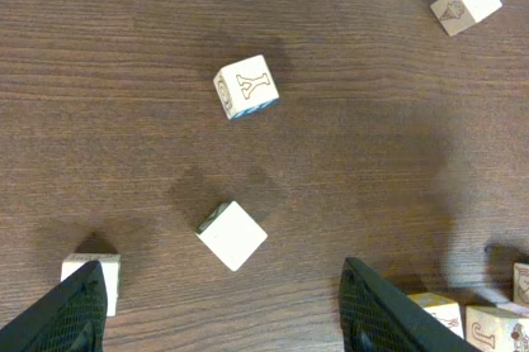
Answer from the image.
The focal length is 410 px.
> is the bone-picture block at <501, 332> on the gripper's right side
[A] Yes [B] No
[A]
> How much should the hand move in the plane at right angles to the fingers to point right at the plain-topped block at <468, 4>?
[A] left: 181 mm and up: 27 mm [B] right: 181 mm and down: 27 mm [C] left: 181 mm and down: 27 mm [D] right: 181 mm and up: 27 mm
[D]
> Up or down relative to the camera picture to get the arm pointing at the bone-picture block at <501, 332>?
[A] down [B] up
[A]
